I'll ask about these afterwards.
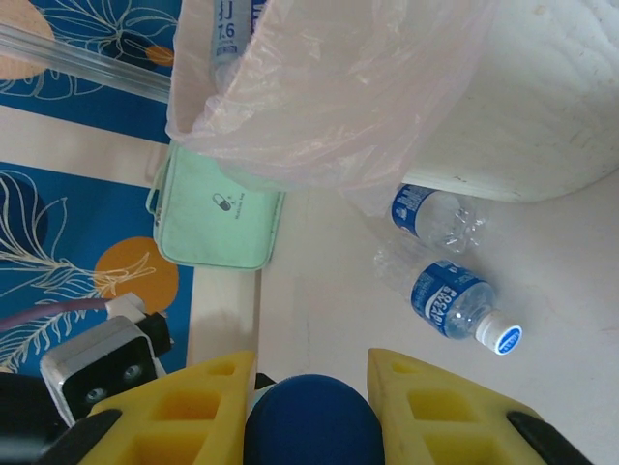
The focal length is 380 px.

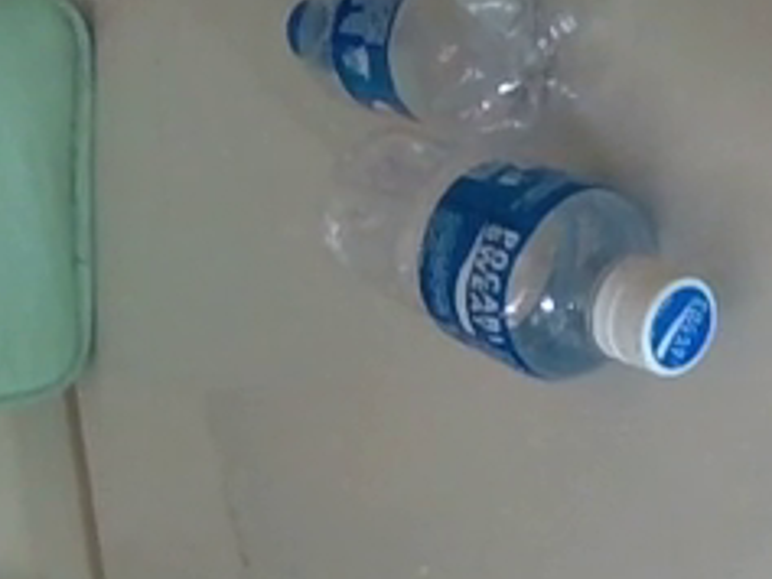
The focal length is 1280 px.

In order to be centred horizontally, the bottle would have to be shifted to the left.
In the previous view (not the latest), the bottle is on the right.
